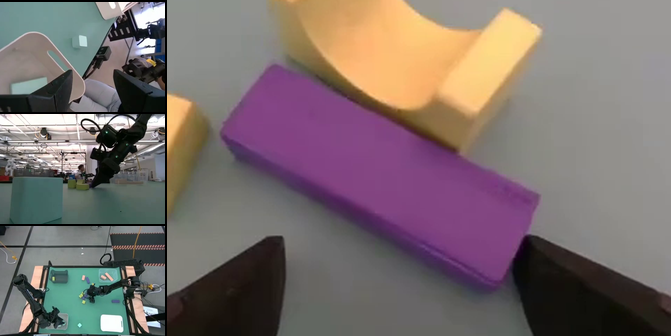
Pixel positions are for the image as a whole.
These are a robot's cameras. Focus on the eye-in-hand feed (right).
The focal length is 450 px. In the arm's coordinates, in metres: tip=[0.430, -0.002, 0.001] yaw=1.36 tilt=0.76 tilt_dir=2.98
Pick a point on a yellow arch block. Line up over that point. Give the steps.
Yellow arch block: pixel (397, 37)
Spot straight below the gripper: (397, 252)
Gap right in the picture ≈ 0.001 m
Gap up in the picture ≈ 0.054 m
Picture right, in the arm's axes = (cos(yaw), sin(yaw)) = (cos(1.36), sin(1.36)) = (0.209, 0.978)
Picture up, in the arm's axes = (-sin(yaw), cos(yaw)) = (-0.978, 0.209)
Move = gap right · picture right + gap up · picture up = 0.001 · (0.209, 0.978) + 0.054 · (-0.978, 0.209) = (-0.053, 0.012) m
Target = tip + move = (0.430, -0.002) + (-0.053, 0.012) = (0.377, 0.010) m
Length of the move = √((-0.053)² + 0.012²) = 0.054 m
Already lined up (within 0.02 m)? 0.054 ≥ 0.02, so no
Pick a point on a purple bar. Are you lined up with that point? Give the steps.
Purple bar: pixel (378, 175)
Spot straight below the gripper: (397, 252)
Gap right in the picture ≈ -0.005 m
Gap up in the picture ≈ 0.015 m
Picture right, in the arm's axes = (cos(yaw), sin(yaw)) = (cos(1.36), sin(1.36)) = (0.209, 0.978)
Picture up, in the arm's axes = (-sin(yaw), cos(yaw)) = (-0.978, 0.209)
Move = gap right · picture right + gap up · picture up = -0.005 · (0.209, 0.978) + 0.015 · (-0.978, 0.209) = (-0.016, -0.002) m
Target = tip + move = (0.430, -0.002) + (-0.016, -0.002) = (0.414, -0.004) m
Length of the move = √((-0.016)² + (-0.002)²) = 0.016 m
Lined up (within 0.02 m)? 0.016 < 0.02, so yes
